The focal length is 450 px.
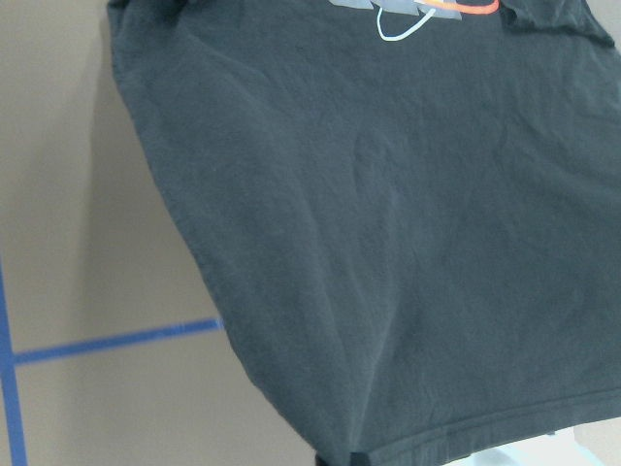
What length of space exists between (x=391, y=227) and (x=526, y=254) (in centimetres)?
15.4

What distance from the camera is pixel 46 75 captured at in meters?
0.35

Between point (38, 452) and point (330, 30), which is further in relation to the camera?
point (330, 30)

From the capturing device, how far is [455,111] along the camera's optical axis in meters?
0.44

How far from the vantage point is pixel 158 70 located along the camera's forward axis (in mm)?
331

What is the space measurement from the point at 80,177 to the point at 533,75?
0.46 metres

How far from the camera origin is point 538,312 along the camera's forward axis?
0.40m

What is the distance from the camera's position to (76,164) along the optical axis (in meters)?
0.35

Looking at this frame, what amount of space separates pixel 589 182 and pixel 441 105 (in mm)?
184

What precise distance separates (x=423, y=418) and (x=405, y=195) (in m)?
0.17

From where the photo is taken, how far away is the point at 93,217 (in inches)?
14.04

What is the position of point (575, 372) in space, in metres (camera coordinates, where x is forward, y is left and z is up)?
(0.391, -0.230, -0.119)

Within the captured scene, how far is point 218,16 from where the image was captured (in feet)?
1.19

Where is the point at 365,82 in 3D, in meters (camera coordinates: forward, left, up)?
(0.402, -0.048, 0.137)

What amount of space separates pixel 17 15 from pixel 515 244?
1.504 feet

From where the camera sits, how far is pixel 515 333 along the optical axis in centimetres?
37.5

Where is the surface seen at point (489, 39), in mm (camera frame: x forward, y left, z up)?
(475, -188, 207)

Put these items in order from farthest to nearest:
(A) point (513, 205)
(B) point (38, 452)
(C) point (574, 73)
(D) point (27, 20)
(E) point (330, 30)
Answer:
1. (C) point (574, 73)
2. (A) point (513, 205)
3. (E) point (330, 30)
4. (D) point (27, 20)
5. (B) point (38, 452)

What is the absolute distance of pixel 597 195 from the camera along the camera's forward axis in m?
0.47

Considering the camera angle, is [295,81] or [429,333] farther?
[295,81]

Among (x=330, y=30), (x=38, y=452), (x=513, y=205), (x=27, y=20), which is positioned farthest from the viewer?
(x=513, y=205)

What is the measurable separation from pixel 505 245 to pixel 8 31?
1.467 feet

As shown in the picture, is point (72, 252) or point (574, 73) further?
point (574, 73)
